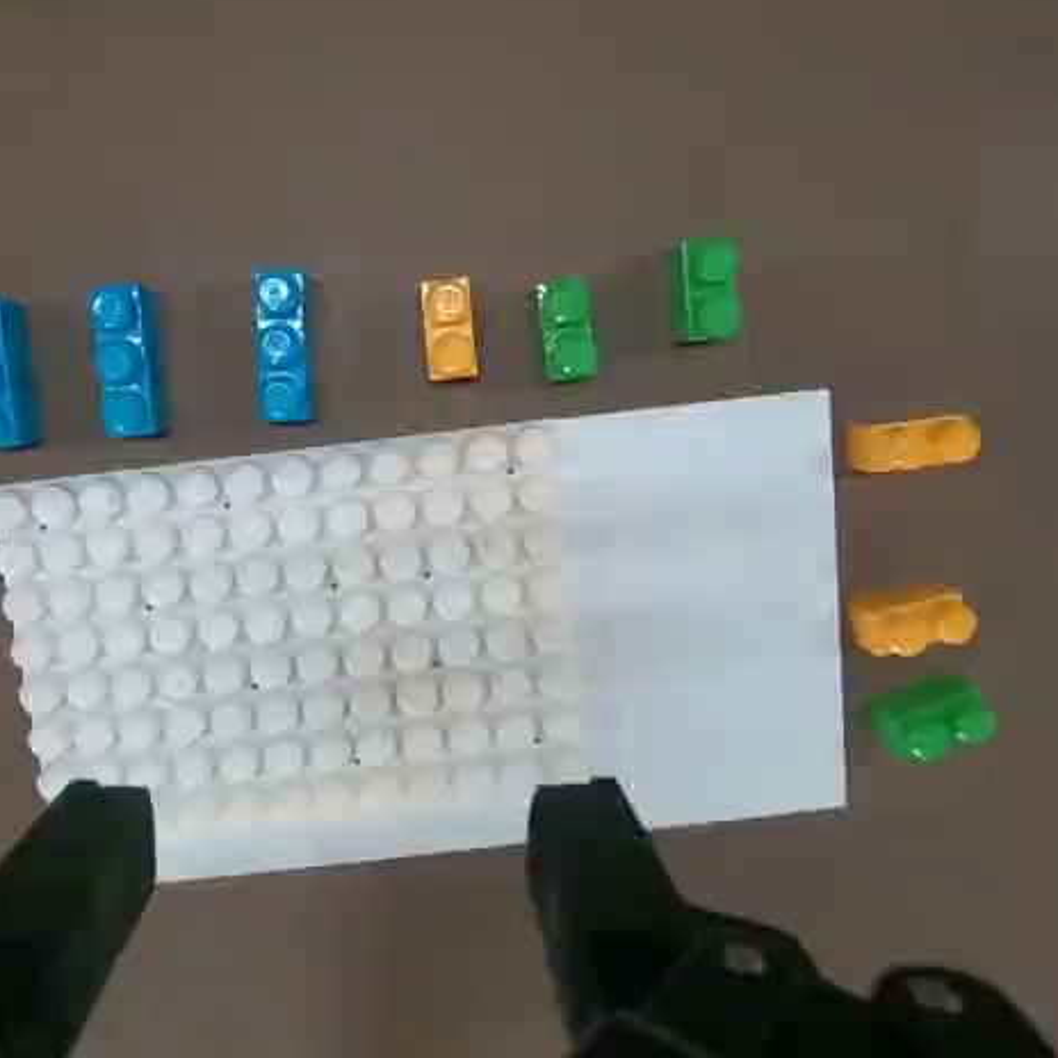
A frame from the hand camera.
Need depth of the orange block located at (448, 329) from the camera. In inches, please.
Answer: Roughly 21.5 in
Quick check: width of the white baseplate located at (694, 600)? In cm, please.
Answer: Roughly 30.1 cm
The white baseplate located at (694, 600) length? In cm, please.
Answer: Roughly 56.4 cm
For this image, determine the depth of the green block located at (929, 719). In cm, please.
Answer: Roughly 58.9 cm
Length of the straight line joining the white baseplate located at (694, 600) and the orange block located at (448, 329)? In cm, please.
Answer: Roughly 25.1 cm
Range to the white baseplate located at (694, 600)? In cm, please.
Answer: Roughly 60.4 cm
